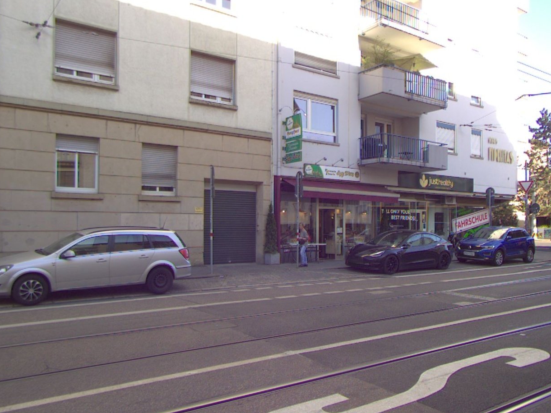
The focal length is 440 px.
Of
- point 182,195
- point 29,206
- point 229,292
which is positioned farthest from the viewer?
point 182,195

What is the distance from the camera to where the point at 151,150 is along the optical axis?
1465cm

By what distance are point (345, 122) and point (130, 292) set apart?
12231 mm

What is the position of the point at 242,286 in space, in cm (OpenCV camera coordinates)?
(-81, 191, 1093)

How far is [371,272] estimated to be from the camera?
14.6 meters

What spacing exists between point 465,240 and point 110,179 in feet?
46.1

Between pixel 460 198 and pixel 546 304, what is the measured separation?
19.3 meters

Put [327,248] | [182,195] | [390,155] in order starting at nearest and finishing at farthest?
[182,195], [390,155], [327,248]

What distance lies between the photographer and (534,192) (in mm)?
58102

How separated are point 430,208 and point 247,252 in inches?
508

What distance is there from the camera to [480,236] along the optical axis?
1848 cm

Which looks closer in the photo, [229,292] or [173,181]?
[229,292]

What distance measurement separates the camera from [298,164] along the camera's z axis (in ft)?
58.3

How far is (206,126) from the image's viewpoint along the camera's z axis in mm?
15461

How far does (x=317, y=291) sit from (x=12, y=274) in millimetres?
6254

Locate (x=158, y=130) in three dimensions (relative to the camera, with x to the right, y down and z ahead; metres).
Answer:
(-3.81, -2.37, 14.59)

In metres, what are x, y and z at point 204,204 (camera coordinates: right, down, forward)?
(-2.51, -0.08, 15.81)

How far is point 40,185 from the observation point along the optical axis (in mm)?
12706

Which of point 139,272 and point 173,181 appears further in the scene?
point 173,181

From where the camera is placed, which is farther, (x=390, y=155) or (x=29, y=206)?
(x=390, y=155)

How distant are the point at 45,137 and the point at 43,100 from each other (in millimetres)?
1002

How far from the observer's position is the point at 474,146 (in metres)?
24.6

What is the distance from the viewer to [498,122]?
25.8 meters
